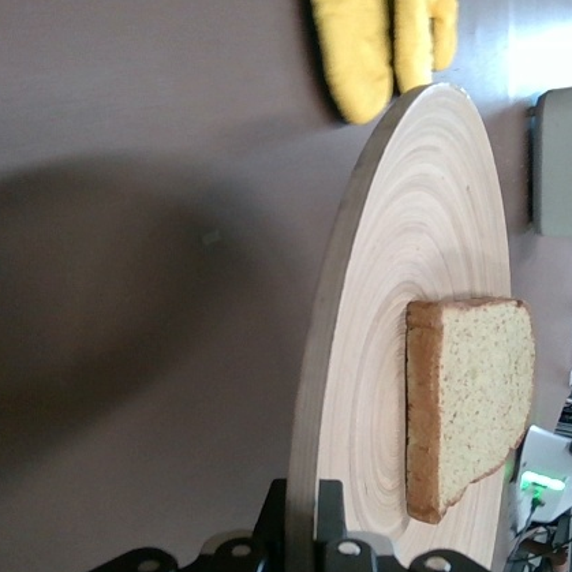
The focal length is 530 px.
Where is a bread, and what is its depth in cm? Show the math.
Location: (478, 399)
Opposite edges: (469, 298), (469, 486)
Span in the image = 486 - 298 = 188 px
True span ≈ 10.4 cm
Distance = focal length × true span / span in the image = 530 × 10.4 / 188 = 29.3 cm
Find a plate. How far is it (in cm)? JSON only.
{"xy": [402, 245], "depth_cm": 23.7}
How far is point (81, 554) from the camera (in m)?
0.25
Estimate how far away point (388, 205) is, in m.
0.22
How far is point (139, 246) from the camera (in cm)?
25.7
